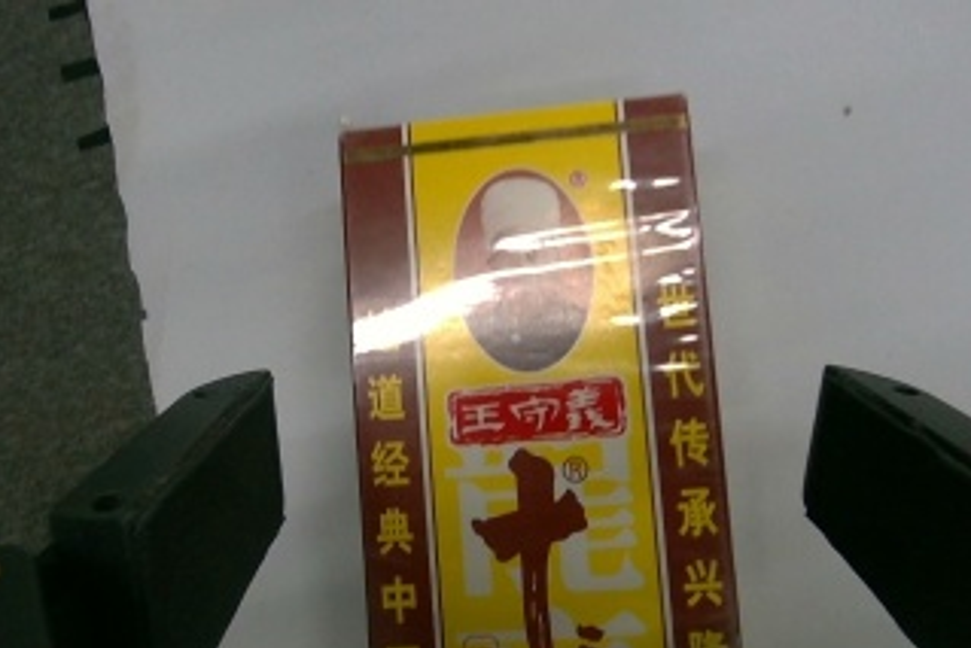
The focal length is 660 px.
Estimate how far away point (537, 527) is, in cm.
10.4
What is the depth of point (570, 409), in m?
0.105
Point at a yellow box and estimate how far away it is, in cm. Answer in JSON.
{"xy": [537, 424], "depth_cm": 10.6}
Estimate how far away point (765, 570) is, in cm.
12.5
